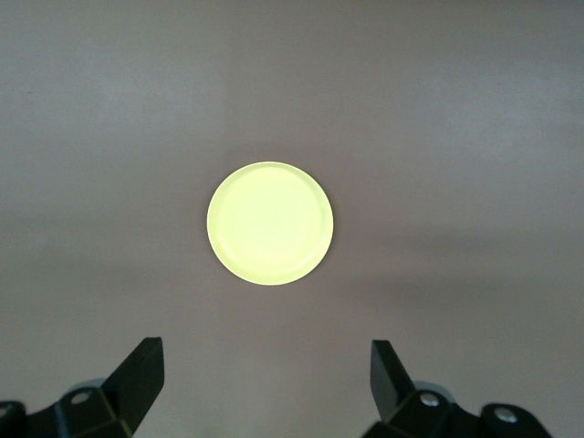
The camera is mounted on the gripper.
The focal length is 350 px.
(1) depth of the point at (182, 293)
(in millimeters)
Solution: Around 550 millimeters.
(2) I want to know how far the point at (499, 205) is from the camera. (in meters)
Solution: Around 0.523 meters.
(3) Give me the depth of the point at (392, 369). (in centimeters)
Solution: Around 12.1 centimeters.
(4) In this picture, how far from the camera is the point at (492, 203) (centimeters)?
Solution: Around 52.2 centimeters.
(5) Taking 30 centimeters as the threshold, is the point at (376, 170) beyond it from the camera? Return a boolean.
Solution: True
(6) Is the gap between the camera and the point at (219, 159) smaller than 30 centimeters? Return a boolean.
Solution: False
